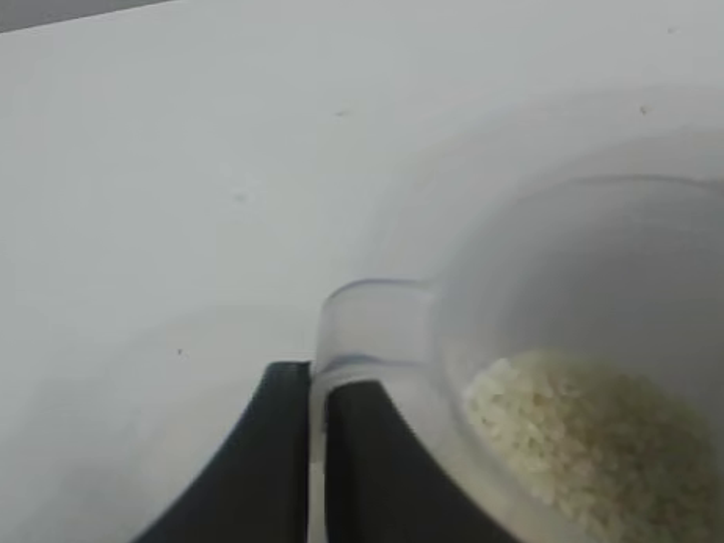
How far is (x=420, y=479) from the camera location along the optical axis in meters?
0.087

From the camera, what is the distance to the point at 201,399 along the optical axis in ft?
0.668

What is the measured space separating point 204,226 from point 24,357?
64mm

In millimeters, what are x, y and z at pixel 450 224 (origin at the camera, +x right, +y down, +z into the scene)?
(27, -14, 247)

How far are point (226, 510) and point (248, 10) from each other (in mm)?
290

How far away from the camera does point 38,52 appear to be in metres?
0.310

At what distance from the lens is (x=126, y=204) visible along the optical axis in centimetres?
25.3

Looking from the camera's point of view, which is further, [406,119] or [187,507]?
[406,119]

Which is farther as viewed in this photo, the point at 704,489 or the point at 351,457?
the point at 704,489

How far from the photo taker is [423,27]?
327mm

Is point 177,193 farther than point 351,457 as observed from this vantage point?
Yes

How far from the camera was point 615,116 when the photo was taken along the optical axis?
0.286 m

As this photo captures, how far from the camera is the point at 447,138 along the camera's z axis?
27.6 centimetres

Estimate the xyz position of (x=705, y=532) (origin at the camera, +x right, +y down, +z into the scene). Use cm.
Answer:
(7.4, 5.6, 18.3)

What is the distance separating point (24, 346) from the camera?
214 millimetres

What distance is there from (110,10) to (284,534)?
0.381m

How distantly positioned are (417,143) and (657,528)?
142mm

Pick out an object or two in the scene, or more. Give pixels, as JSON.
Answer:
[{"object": "rice scoop", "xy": [364, 327]}]
